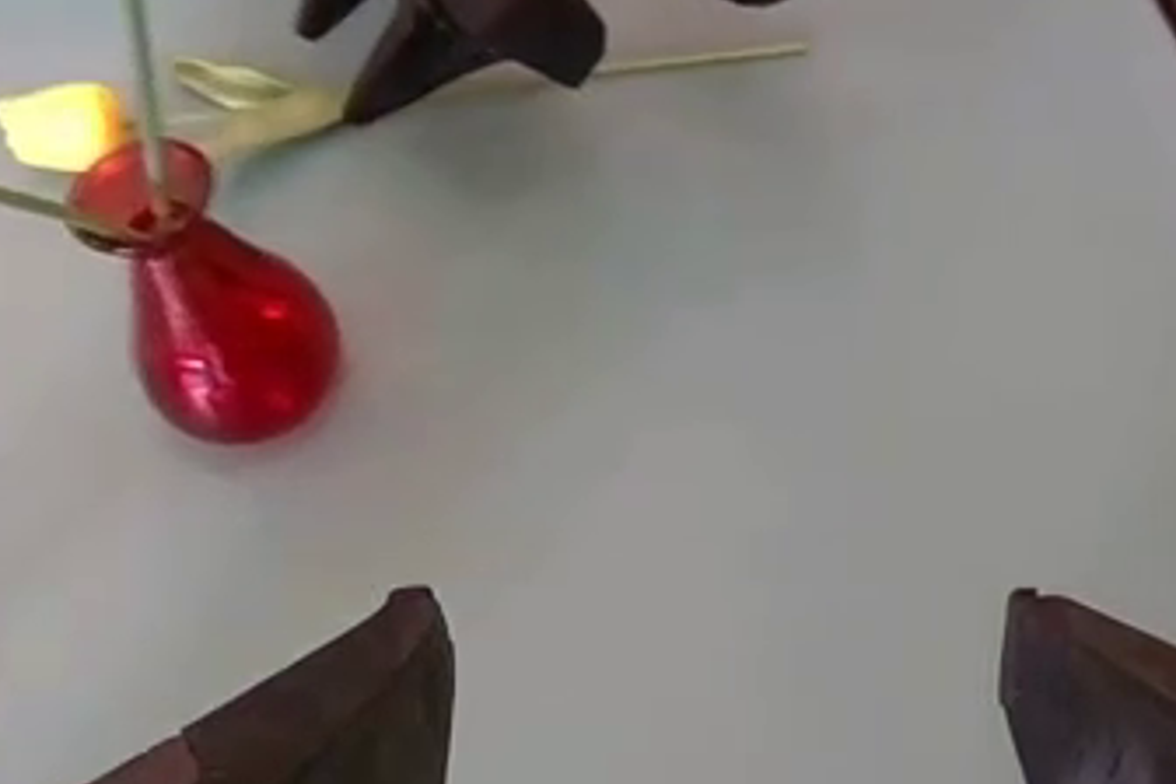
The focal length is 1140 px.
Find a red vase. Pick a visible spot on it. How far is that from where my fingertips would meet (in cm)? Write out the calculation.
Where the fingertips would meet: pixel (738, 639), depth ≈ 11.0 cm
Red vase: pixel (239, 344), depth ≈ 36.7 cm
Forward = object depth - fingertip depth = 36.7 - 11.0 = 25.7 cm
Right of the fingertips ≈ -13.8 cm
Down from the fingertips ≈ -5.0 cm
Straight-line distance = sqrt(forward^2 + right^2 + down^2) = sqrt(25.7^2 + (-13.8)^2 + (-5.0)^2) = 29.6 cm
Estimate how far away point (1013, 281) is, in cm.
41.4
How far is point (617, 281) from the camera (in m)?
0.426
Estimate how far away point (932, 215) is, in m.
0.432
